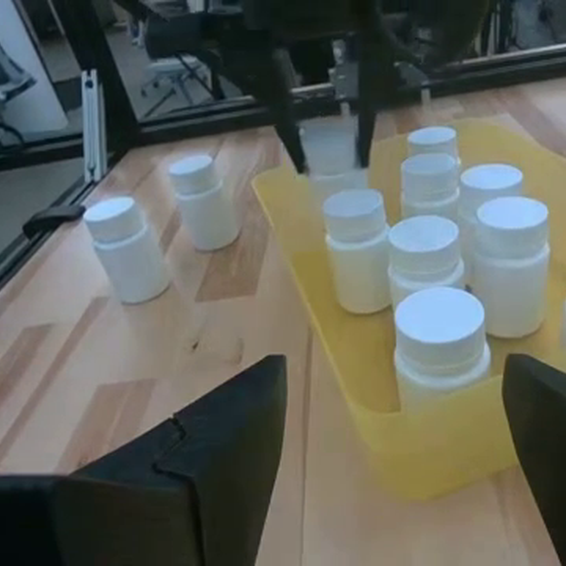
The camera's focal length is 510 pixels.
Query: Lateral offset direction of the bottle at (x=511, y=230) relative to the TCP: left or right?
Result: right
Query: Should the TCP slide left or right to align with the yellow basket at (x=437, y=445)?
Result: I'm going with right.
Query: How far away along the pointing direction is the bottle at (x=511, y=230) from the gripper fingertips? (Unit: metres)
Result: 0.15 m forward.
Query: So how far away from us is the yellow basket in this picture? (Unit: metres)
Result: The yellow basket sits about 0.19 m away.
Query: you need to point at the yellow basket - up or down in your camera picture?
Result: Camera frame says down.
